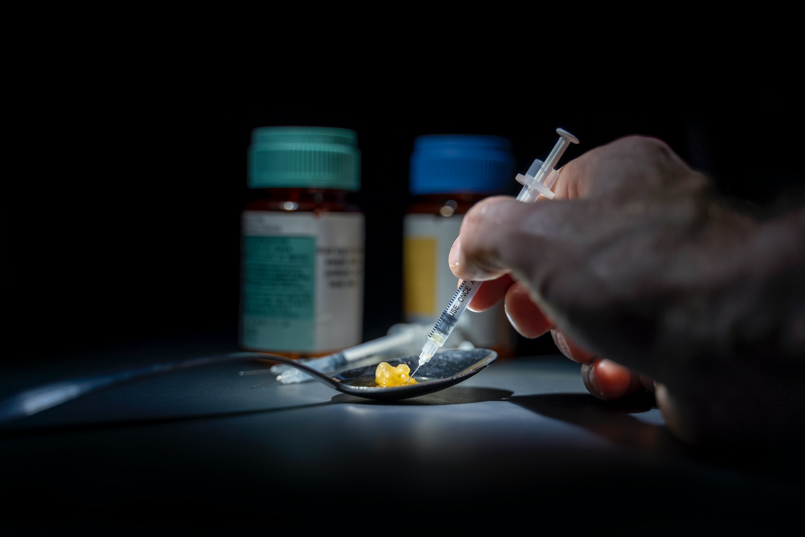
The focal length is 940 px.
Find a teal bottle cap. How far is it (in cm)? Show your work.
Location: (304, 158)
Edge pixels: (249, 157), (360, 159)
Apparent size = sqrt((360 - 249)**2 + (159 - 157)**2) = 111 px
Physical size ~ 4.7 cm
Depth = focal length * physical size / apparent size = 940 * 4.7 / 111 = 39.8 cm
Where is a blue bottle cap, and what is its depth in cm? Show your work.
Location: (461, 164)
Edge pixels: (410, 166), (513, 162)
Apparent size = sqrt((513 - 410)**2 + (166 - 162)**2) = 103 px
Physical size ~ 4.5 cm
Depth = focal length * physical size / apparent size = 940 * 4.5 / 103 = 41.1 cm
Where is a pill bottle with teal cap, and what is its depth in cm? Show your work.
Location: (302, 242)
Edge pixels: (299, 357), (305, 128)
Apparent size = sqrt((305 - 299)**2 + (357 - 128)**2) = 229 px
Physical size ~ 9.6 cm
Depth = focal length * physical size / apparent size = 940 * 9.6 / 229 = 39.4 cm
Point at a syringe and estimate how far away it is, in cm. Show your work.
Location: (470, 288)
Edge pixels: (412, 378), (569, 134)
Apparent size = sqrt((569 - 412)**2 + (378 - 134)**2) = 290 px
Physical size ~ 10.7 cm
Depth = focal length * physical size / apparent size = 940 * 10.7 / 290 = 34.7 cm
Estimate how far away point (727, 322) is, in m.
0.263
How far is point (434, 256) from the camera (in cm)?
41.5
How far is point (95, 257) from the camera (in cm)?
47.7
